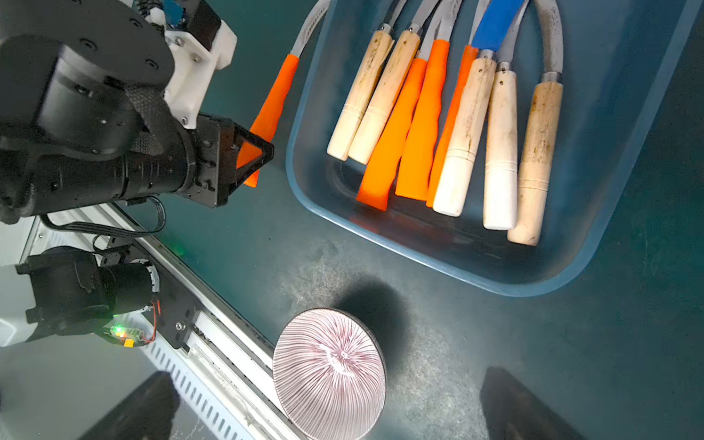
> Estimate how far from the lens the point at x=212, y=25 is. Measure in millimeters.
around 209 mm
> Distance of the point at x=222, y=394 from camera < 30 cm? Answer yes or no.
no
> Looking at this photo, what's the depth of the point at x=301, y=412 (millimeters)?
around 306 mm
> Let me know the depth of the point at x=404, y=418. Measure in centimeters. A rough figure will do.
around 33 cm
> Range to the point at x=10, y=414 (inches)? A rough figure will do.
around 21 in
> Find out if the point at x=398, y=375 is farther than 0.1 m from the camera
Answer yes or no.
yes
